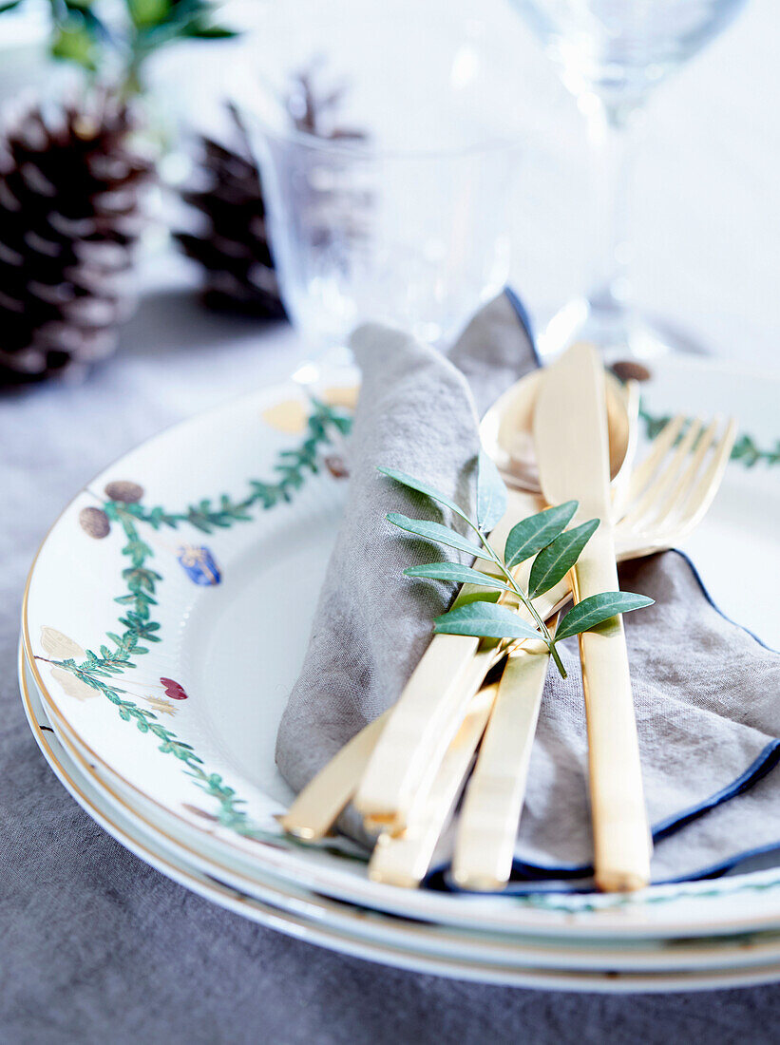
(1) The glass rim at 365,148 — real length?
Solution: I'd say 0.103 metres.
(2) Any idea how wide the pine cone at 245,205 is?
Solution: Looks like 0.064 metres.
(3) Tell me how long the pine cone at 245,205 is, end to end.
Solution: It comes to about 0.117 metres.
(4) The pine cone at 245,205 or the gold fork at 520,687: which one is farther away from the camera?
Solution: That's the pine cone.
